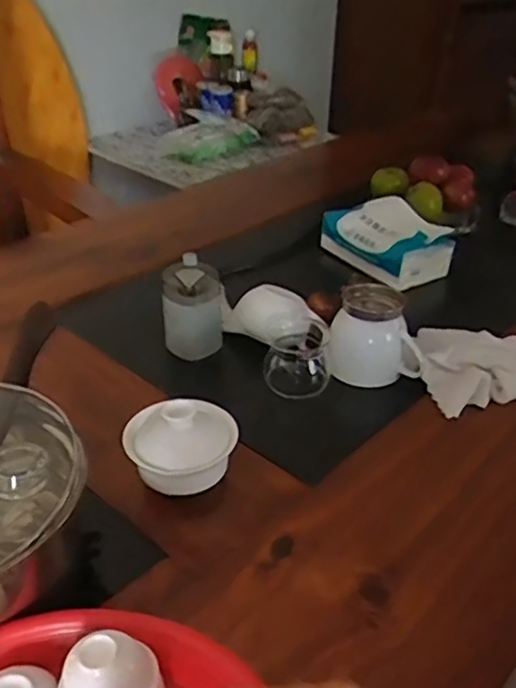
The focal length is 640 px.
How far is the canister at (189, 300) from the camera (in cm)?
65.2
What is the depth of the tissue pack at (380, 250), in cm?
82.9
